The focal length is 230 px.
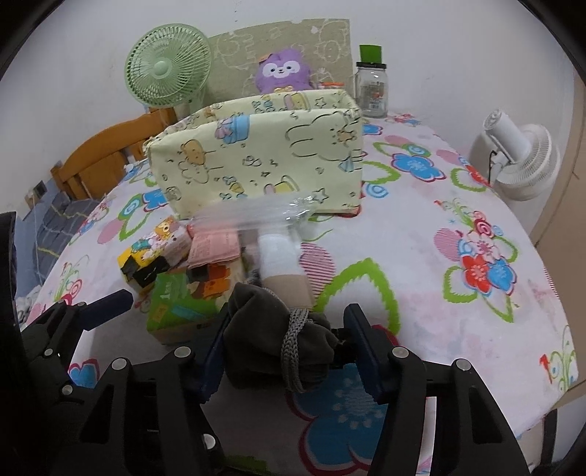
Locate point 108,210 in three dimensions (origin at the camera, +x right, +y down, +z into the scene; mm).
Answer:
(-330, -73, 304)

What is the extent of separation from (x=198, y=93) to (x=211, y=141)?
44.1cm

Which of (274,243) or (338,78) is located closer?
(274,243)

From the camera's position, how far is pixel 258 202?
7.21 inches

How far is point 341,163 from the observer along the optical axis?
16.3cm

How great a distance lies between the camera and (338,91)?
0.760ft

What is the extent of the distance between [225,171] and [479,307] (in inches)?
9.13

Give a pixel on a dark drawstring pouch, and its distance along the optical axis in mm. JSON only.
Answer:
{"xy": [271, 340], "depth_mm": 85}

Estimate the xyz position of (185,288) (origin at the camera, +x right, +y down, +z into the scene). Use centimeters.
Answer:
(-7.2, 2.6, 13.9)

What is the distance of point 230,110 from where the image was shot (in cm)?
26.2

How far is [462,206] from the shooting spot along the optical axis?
0.198 m

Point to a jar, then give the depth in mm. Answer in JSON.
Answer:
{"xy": [372, 87], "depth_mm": 384}

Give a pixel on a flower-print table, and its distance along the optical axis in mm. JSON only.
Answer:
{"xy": [421, 234], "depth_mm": 178}

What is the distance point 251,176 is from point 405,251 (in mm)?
141

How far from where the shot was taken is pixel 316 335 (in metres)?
0.087

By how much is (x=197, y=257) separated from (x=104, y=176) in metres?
0.994

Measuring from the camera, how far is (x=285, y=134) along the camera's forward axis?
14.9 cm

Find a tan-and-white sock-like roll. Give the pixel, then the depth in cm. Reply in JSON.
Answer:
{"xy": [279, 256], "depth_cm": 16.2}

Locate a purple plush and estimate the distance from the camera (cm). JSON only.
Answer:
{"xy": [282, 71], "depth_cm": 41.1}

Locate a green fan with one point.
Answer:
[164, 69]

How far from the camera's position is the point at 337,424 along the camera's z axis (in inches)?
3.67

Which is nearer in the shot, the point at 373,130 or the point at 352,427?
the point at 352,427

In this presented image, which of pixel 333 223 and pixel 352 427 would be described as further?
pixel 333 223
